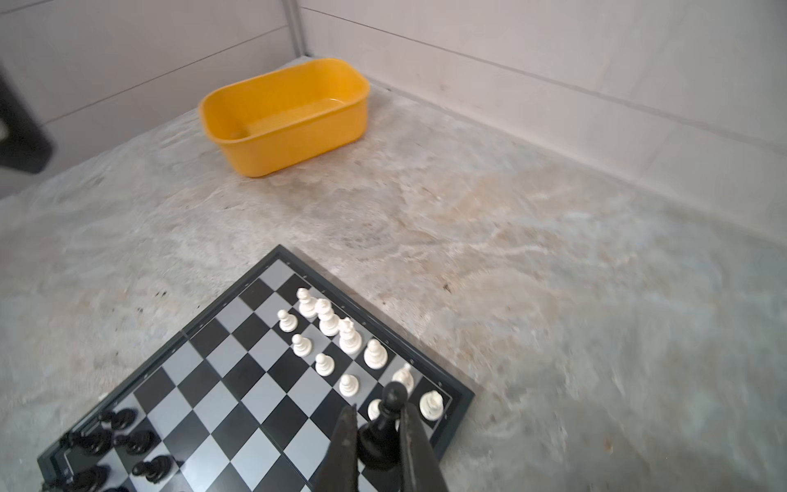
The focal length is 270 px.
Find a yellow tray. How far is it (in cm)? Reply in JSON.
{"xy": [252, 120], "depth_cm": 48.7}
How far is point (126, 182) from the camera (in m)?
0.434
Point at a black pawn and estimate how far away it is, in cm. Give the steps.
Position in the image: (121, 419)
Opposite edges: (101, 421), (135, 417)
Size in pixels = √((135 − 101)² + (421 − 417)²) = 34 px
True size ≈ 2.9 cm
Depth = focal length × true size / size in pixels = 270 × 2.9 / 34 = 23.0 cm
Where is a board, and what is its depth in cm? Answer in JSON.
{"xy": [236, 405], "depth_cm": 23.1}
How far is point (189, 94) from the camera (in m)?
0.584
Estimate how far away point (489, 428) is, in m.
0.231
